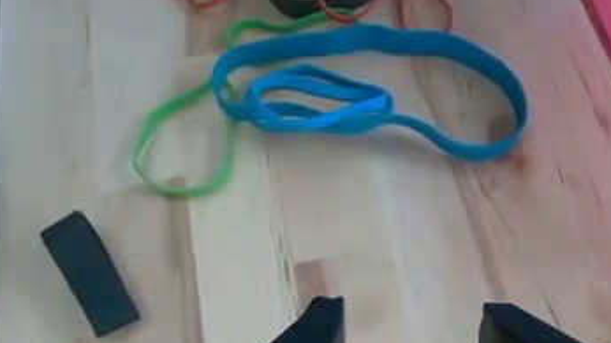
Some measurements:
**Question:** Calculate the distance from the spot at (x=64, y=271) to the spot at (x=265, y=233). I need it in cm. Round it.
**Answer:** 9

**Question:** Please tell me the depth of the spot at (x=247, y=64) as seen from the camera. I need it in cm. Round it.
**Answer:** 30

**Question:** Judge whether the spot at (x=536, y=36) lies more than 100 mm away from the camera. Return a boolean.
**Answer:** True

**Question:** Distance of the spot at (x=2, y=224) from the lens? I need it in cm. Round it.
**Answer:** 28

